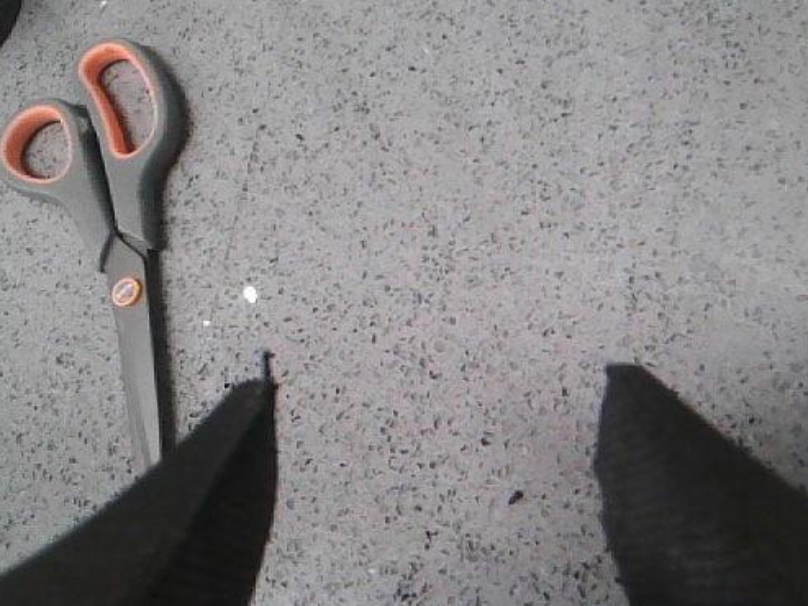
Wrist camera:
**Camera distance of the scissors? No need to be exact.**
30 centimetres

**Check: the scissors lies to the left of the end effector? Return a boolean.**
true

